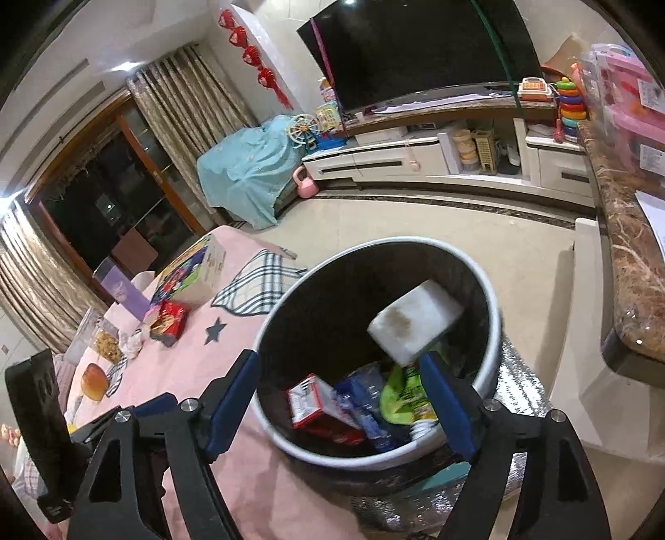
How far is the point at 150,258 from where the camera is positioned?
3.09 m

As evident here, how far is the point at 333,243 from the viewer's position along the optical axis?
1.33m

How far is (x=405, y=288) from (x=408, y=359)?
92 mm

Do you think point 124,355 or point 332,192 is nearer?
point 124,355

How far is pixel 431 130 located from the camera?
40.01 inches

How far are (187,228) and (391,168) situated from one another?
3.26 metres

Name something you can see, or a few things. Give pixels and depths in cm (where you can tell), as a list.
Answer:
- red packet (320, 408): 19.3 cm
- bread roll (94, 380)
- marble counter (624, 249)
- white carton (415, 326): 20.0 cm
- green wrapper (398, 398): 20.8 cm
- red snack box (168, 322): 35.5 cm

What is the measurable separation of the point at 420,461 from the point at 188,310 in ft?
1.42

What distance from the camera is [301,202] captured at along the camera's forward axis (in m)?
1.98

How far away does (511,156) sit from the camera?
84.9 cm

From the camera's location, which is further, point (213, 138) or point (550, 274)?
point (213, 138)

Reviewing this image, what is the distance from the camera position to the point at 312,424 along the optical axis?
193 mm

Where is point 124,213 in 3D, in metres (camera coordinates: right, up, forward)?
(-3.010, 1.024, 2.572)

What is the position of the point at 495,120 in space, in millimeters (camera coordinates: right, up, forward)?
(709, 747, 810)

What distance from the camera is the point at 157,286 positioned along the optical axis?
479mm

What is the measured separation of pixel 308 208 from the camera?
5.966 feet

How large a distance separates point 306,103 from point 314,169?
61.2cm

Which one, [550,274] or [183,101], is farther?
[183,101]
